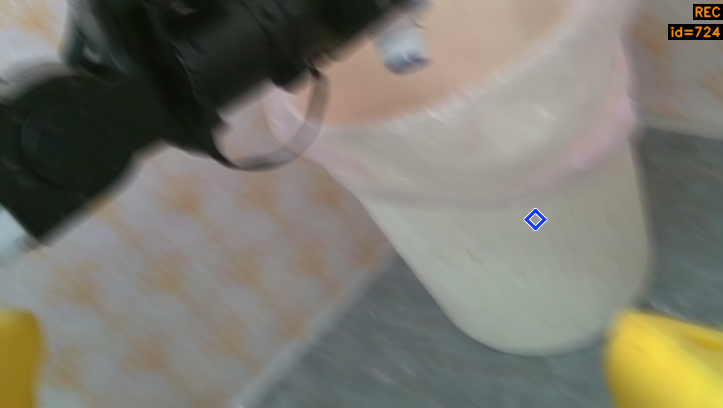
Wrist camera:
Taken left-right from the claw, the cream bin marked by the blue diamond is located 152mm to the right.
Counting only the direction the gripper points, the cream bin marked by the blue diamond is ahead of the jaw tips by 265mm.
